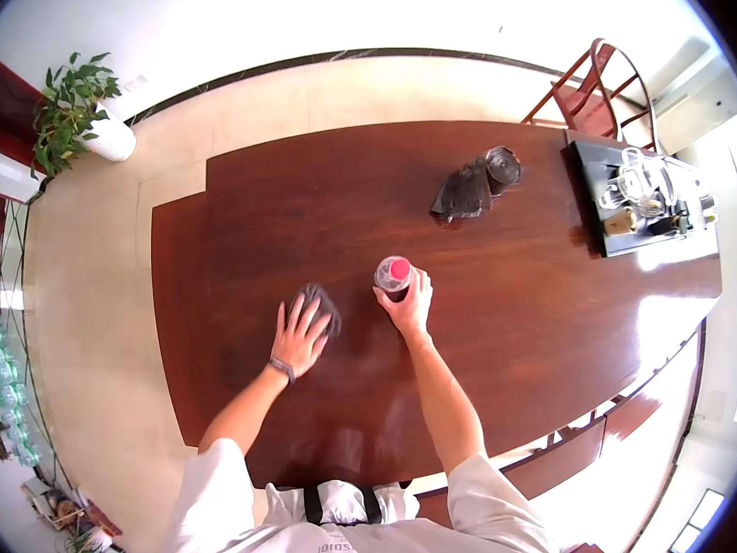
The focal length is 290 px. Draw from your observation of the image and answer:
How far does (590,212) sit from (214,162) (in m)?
1.067

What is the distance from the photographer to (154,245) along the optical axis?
827mm

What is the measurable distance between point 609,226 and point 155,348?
238.4 cm

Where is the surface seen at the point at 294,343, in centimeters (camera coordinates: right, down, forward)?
(-14.8, 13.5, 54.7)

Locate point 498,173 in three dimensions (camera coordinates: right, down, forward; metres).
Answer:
(0.248, -0.192, 0.473)

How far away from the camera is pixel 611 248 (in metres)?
0.594

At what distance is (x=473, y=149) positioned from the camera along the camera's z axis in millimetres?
645

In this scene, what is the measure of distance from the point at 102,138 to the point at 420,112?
6.848 ft

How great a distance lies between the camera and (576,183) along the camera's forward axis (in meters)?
0.660

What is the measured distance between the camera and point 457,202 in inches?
22.12

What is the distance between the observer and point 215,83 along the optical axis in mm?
1372

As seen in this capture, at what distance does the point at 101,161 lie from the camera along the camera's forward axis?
4.180 feet

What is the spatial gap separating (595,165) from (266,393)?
1053mm

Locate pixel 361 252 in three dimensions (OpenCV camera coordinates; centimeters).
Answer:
(-1.5, -5.1, 61.1)

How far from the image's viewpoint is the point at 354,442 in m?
0.694

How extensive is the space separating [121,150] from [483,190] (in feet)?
7.042

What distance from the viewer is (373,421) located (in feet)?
2.527
